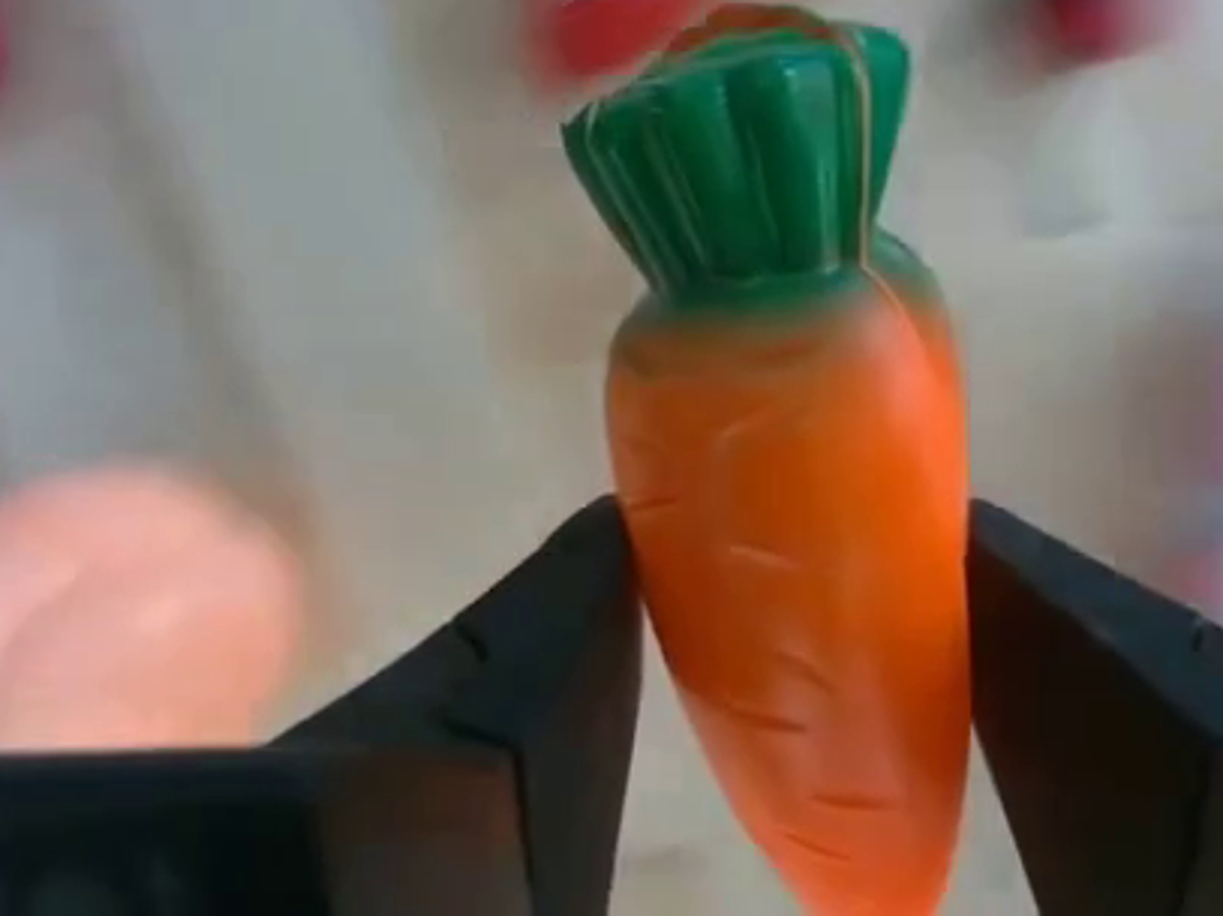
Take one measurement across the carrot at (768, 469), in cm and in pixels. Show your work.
Physical size ≈ 3.3 cm
Opposite edges: (619, 491), (961, 441)
Apparent size = √((961 − 619)² + (491 − 441)²) = 346 px
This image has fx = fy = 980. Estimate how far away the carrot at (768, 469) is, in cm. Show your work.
Distance = focal length × physical size / apparent size = 980 × 3.3 / 346 = 9.3 cm
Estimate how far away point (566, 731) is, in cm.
6.7
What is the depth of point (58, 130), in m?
0.18
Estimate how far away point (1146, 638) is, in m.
0.07
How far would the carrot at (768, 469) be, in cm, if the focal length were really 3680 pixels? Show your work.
Distance = focal length × physical size / apparent size = 3680 × 3.3 / 346 = 35.1 cm
